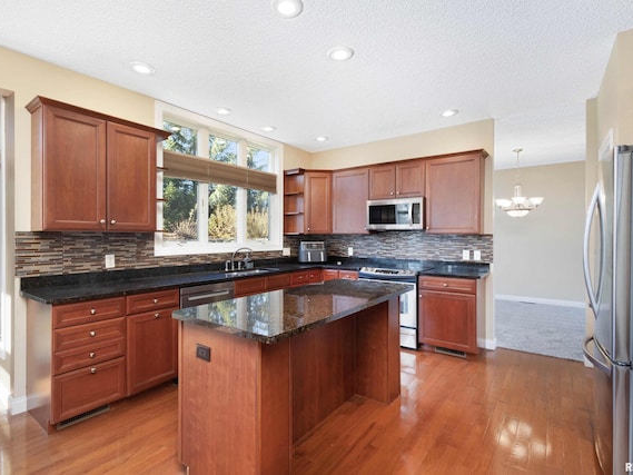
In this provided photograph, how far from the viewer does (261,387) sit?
147cm

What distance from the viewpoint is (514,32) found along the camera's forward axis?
228 cm

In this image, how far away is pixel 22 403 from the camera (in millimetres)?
2408

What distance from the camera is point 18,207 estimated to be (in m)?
2.42

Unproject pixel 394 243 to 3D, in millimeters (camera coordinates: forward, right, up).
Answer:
(4737, 1085, -79)

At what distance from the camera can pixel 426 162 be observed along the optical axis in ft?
13.6

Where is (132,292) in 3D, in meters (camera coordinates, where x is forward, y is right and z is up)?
(2.53, -1.41, -0.42)

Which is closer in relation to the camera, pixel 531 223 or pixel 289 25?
pixel 289 25

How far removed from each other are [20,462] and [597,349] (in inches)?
128

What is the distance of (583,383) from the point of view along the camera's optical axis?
306 cm

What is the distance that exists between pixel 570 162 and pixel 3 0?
308 inches

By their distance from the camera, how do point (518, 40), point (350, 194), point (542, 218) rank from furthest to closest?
point (542, 218)
point (350, 194)
point (518, 40)

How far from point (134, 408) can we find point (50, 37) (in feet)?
8.97

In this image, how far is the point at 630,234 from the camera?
1.51 m

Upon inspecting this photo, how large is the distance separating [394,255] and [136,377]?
3407mm

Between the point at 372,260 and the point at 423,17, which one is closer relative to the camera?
the point at 423,17

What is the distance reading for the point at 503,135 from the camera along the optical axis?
4653 millimetres

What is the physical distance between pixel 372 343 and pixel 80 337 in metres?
2.11

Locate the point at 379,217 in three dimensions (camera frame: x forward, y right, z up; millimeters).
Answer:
(4487, 836, 265)

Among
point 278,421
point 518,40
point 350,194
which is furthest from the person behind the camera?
point 350,194

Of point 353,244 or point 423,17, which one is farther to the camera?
point 353,244

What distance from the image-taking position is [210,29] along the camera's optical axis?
219cm

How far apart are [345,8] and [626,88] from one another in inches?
77.2
